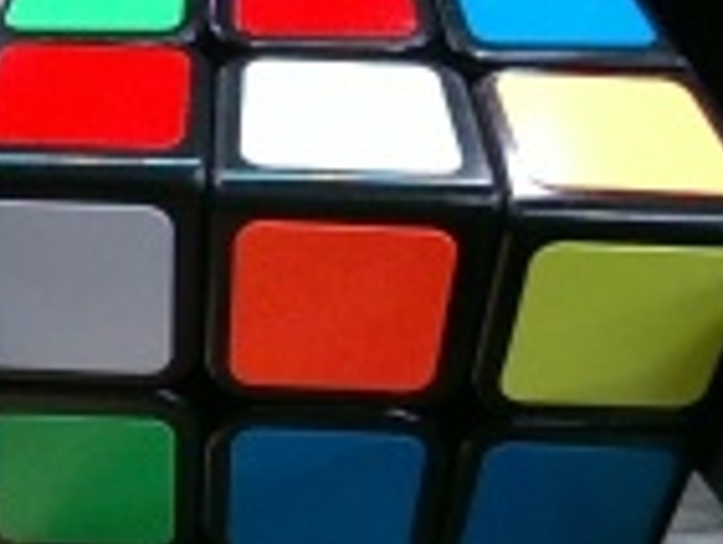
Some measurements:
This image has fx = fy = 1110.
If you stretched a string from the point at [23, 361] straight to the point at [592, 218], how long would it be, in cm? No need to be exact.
5
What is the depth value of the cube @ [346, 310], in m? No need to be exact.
0.09
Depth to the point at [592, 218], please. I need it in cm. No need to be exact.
8
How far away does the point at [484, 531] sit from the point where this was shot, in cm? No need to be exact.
10
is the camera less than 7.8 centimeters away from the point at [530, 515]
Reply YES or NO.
NO
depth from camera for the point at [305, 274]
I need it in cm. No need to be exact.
8
